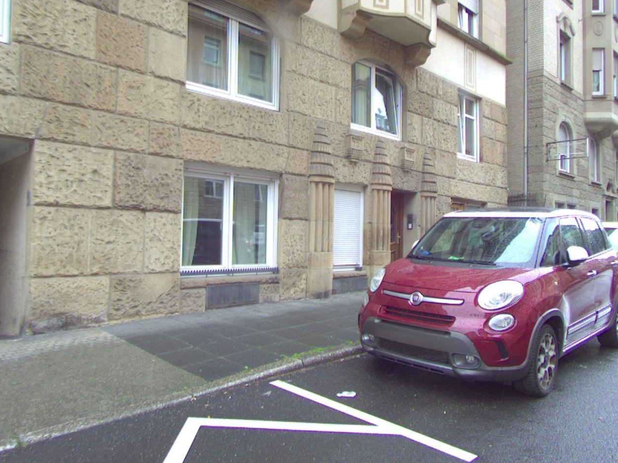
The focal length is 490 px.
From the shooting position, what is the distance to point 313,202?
8941mm

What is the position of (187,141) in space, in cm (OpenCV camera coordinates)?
(-180, -128, 706)

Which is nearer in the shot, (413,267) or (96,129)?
(413,267)

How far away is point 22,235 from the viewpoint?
5.85 m

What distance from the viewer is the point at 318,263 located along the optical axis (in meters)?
8.91

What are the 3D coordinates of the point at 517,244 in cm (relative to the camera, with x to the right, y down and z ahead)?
(289, 16, 715)

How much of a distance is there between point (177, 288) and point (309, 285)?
272 centimetres

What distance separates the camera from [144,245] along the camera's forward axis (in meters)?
6.59

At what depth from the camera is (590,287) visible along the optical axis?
530 cm

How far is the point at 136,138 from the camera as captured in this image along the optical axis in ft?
21.2

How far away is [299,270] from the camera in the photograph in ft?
28.7

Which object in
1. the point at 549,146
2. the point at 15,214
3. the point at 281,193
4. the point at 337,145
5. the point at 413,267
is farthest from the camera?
the point at 549,146

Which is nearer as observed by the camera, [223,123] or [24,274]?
[24,274]

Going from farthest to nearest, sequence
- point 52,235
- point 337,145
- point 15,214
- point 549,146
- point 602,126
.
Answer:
1. point 602,126
2. point 549,146
3. point 337,145
4. point 15,214
5. point 52,235

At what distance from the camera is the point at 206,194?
11.7m

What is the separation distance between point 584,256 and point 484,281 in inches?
51.2

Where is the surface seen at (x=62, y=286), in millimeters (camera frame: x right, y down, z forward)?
(-3044, 660, 5776)

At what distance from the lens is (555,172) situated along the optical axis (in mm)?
17818

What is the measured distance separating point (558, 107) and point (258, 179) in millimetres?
14057

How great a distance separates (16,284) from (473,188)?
11269 mm

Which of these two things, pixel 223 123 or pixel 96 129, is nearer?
pixel 96 129

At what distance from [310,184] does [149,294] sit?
3.63 metres

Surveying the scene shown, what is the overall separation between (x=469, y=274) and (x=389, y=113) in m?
7.91
